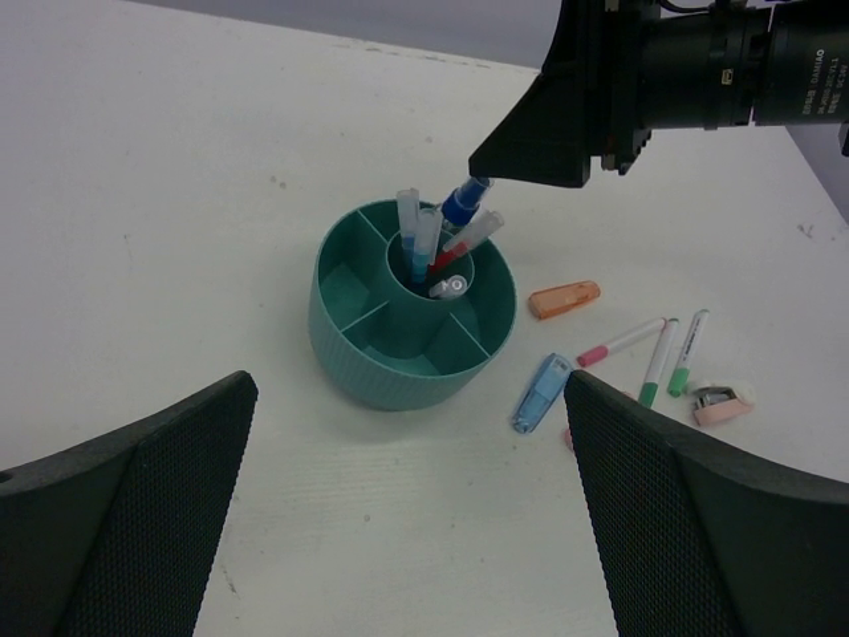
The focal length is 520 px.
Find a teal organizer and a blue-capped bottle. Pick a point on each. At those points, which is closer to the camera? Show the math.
Teal organizer: at (402, 351), depth ~ 40.6 cm
Blue-capped bottle: at (458, 209), depth ~ 34.8 cm
Depths: 34.8 < 40.6
Answer: blue-capped bottle
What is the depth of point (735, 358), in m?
0.55
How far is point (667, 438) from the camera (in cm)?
9.5
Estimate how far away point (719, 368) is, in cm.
54.0
